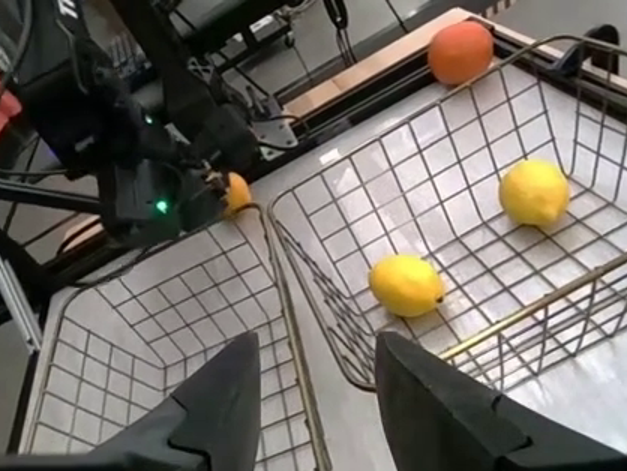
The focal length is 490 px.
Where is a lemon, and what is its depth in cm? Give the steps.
Location: (404, 276)
Edge pixels: (381, 259), (431, 310)
Size in pixels = √((431 − 381)² + (310 − 259)²) = 71 px
True size ≈ 6.0 cm
Distance from the camera = focal length × true size / size in pixels = 490 × 6.0 / 71 = 41.4 cm
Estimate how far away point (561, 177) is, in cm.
40.4
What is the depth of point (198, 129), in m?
0.603
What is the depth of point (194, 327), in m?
0.551
